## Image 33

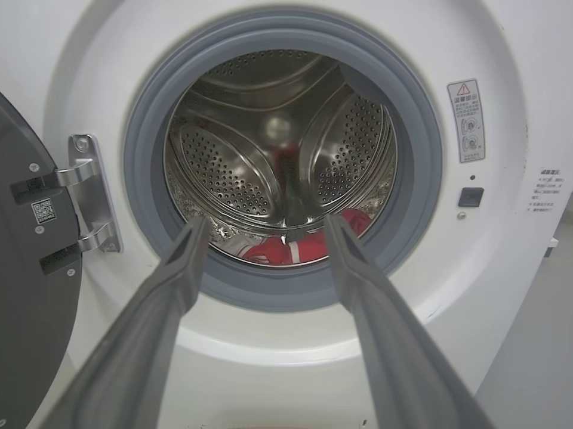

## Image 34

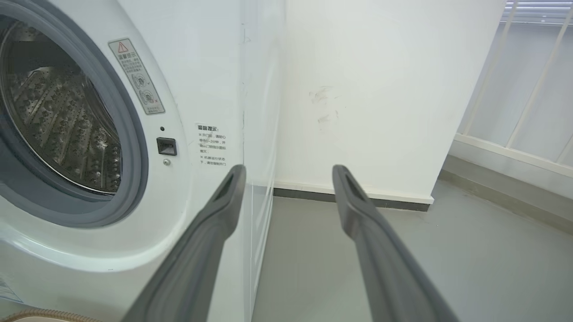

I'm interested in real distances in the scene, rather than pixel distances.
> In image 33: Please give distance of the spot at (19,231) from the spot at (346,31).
334 mm.
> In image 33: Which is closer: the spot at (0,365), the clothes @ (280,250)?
The spot at (0,365).
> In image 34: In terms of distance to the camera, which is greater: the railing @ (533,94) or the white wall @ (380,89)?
The railing.
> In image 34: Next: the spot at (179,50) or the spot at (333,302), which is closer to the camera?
The spot at (179,50).
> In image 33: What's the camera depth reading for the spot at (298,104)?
642 mm.
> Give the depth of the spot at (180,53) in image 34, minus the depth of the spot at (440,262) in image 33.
-157 mm.
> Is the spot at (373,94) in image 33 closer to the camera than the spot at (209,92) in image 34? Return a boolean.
False
